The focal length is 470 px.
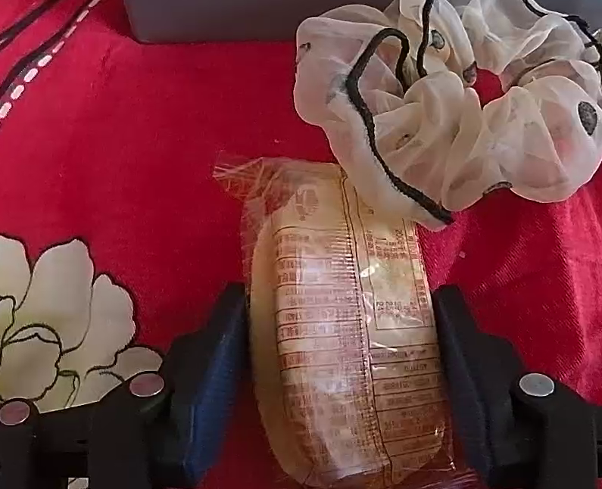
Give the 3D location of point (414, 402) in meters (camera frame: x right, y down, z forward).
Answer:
(0.024, 0.035, 0.097)

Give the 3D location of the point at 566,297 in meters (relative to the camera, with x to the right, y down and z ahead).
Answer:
(0.071, 0.017, 0.113)

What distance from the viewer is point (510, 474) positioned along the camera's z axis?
0.065 m

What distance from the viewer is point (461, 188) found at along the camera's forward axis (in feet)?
0.324

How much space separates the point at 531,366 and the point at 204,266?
0.090 meters

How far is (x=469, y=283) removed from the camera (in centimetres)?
12.3

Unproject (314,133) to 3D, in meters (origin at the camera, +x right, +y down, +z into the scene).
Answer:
(0.004, -0.035, 0.147)

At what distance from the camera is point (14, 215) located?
129 mm

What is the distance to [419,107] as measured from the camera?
99 millimetres

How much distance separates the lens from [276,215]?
108 mm

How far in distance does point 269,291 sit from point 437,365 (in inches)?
1.62

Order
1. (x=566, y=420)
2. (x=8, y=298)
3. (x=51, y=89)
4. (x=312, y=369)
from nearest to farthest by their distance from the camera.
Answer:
(x=566, y=420) → (x=312, y=369) → (x=8, y=298) → (x=51, y=89)

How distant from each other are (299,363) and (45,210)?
0.307 feet

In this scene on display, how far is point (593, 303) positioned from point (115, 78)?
0.572 feet

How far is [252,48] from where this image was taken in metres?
0.163

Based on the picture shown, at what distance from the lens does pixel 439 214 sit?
0.328 feet

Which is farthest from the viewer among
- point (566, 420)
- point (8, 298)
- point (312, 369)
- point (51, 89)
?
point (51, 89)

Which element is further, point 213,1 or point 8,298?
point 213,1

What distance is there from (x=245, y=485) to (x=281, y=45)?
0.147 m

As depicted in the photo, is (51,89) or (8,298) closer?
(8,298)

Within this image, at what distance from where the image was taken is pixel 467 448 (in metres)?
0.078
